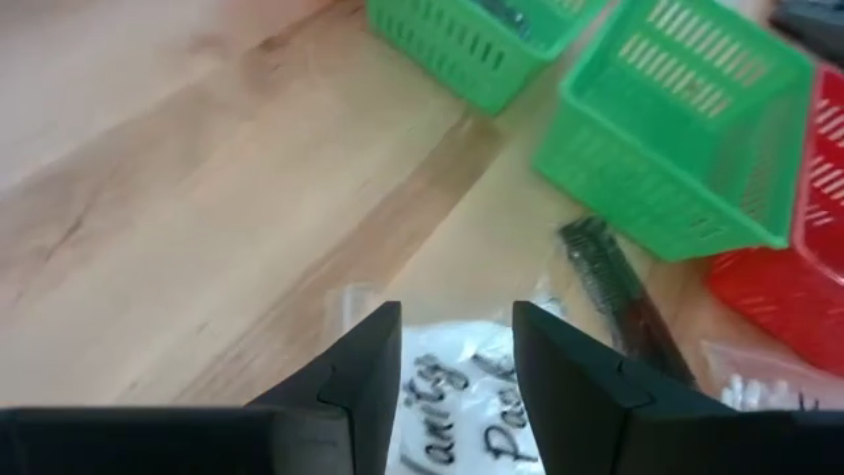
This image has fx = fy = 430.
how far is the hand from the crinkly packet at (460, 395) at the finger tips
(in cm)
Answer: My estimate: 4.1 cm.
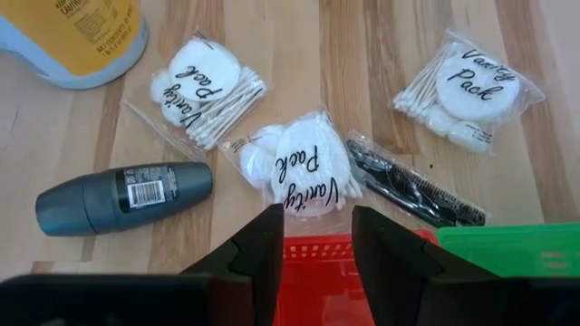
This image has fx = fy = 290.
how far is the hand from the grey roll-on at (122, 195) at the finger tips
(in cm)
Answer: My estimate: 15.6 cm.
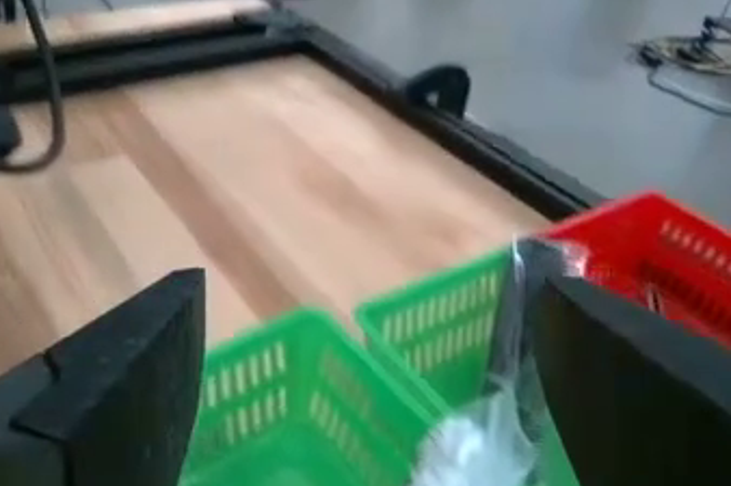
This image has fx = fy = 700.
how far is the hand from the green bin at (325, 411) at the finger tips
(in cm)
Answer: My estimate: 22.2 cm.
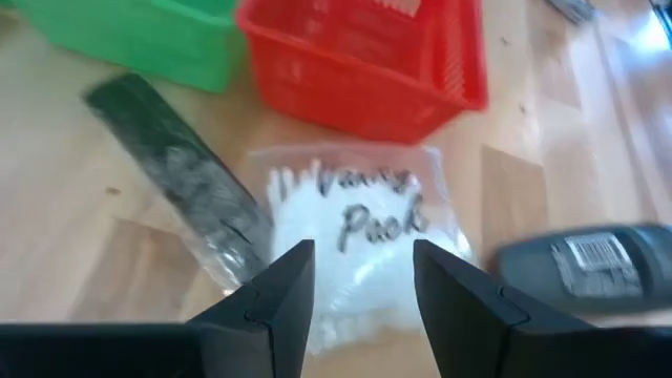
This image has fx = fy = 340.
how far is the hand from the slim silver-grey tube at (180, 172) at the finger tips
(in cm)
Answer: My estimate: 10.0 cm.
